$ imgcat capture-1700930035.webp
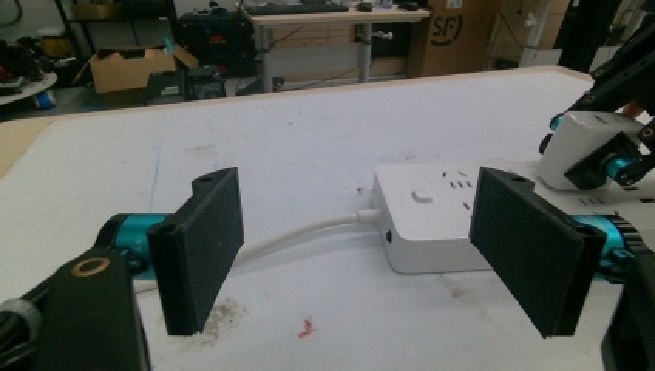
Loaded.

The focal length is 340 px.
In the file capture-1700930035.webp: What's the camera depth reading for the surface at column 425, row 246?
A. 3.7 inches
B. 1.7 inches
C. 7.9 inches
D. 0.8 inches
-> C
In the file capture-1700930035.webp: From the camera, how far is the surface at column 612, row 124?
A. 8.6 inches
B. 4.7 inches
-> A
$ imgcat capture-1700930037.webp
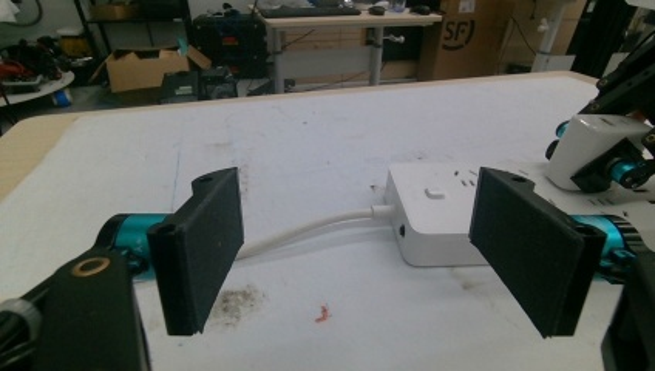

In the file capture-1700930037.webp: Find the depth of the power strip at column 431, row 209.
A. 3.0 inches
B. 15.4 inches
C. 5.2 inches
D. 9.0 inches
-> D
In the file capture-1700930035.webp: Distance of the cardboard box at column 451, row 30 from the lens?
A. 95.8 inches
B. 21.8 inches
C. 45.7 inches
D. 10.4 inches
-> A
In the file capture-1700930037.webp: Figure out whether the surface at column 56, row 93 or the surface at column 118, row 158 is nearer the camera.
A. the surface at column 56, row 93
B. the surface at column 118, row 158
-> B
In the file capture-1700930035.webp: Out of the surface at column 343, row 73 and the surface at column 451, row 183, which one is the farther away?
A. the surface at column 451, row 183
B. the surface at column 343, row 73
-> B
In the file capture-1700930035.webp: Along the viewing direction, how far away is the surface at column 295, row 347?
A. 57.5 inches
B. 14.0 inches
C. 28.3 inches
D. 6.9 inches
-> D
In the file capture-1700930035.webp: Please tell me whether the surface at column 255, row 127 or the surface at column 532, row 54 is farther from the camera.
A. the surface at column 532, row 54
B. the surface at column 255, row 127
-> A
